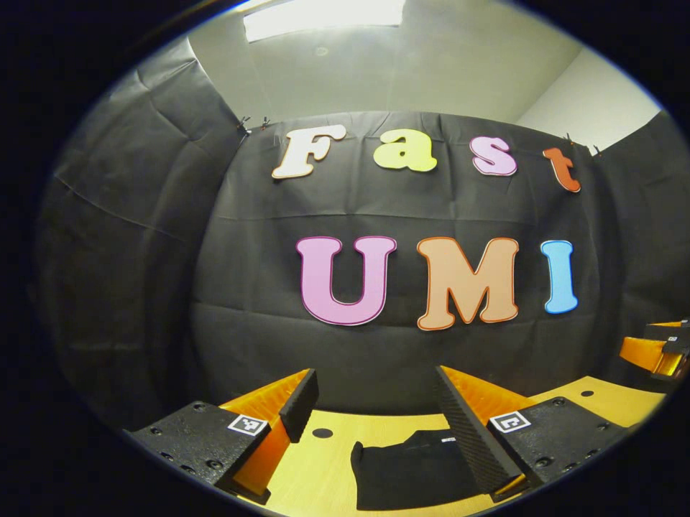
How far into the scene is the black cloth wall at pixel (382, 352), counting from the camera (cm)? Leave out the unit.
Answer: 58.4
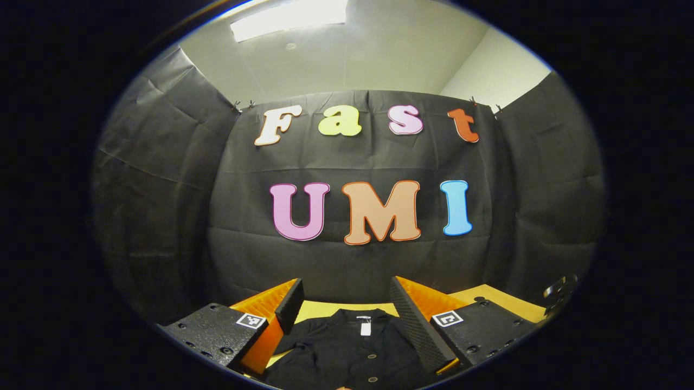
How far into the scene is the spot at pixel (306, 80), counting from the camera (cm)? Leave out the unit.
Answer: 177.1
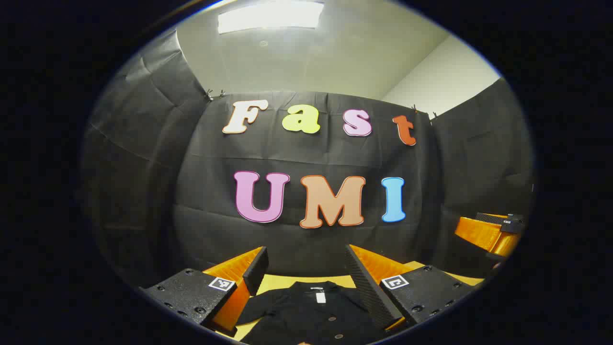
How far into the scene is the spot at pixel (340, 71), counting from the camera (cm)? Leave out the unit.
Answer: 164.6
